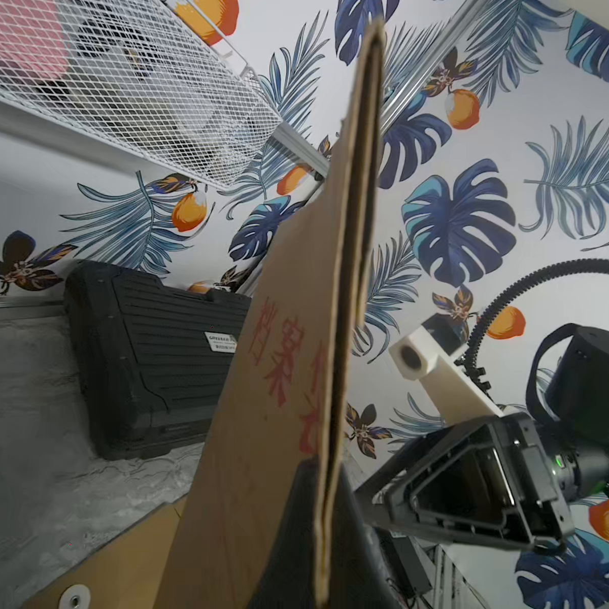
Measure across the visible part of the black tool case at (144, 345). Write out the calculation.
True size ≈ 27.0 cm
Endpoints: (118, 458), (160, 281)
Size in the image = √((160 - 118)² + (458 - 281)²) = 182 px
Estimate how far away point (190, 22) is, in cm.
38.1
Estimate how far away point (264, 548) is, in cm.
9.7
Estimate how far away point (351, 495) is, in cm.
7.8
